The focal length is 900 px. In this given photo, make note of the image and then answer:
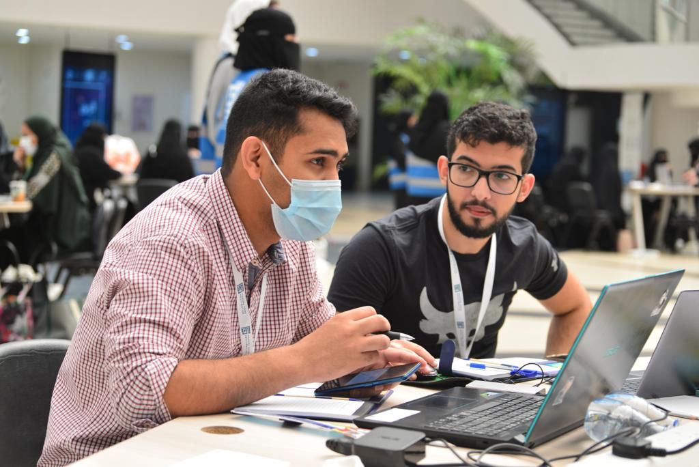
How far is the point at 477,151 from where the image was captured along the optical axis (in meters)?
2.60

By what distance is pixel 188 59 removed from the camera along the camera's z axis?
19547 millimetres

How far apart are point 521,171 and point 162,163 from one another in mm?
6293

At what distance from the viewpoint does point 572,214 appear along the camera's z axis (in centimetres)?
1154

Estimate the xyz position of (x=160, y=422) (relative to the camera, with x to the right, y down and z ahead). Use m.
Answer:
(-0.32, 0.32, 1.54)

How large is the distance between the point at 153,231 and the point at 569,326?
5.80 feet

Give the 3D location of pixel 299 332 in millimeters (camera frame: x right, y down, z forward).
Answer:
(-112, 220, 2018)

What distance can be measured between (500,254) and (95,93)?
15.2m

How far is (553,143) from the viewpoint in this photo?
20.0 metres

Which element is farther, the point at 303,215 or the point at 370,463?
the point at 303,215

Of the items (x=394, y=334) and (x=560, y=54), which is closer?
(x=394, y=334)

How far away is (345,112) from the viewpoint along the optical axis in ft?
5.74

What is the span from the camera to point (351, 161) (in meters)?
21.9

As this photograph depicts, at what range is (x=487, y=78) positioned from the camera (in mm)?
12969

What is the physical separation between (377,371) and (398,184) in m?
7.38

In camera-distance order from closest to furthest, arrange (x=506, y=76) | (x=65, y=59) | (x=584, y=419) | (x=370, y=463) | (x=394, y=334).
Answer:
(x=370, y=463)
(x=584, y=419)
(x=394, y=334)
(x=506, y=76)
(x=65, y=59)

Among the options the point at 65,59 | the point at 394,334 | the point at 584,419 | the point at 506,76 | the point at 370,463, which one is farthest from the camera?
the point at 65,59

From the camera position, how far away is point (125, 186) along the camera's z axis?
35.8ft

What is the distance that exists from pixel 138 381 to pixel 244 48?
3022 millimetres

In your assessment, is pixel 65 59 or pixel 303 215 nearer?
pixel 303 215

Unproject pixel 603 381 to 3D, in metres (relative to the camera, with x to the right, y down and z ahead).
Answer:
(0.44, 0.26, 1.57)

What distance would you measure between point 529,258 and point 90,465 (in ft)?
5.85

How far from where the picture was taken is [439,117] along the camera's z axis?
7184 mm
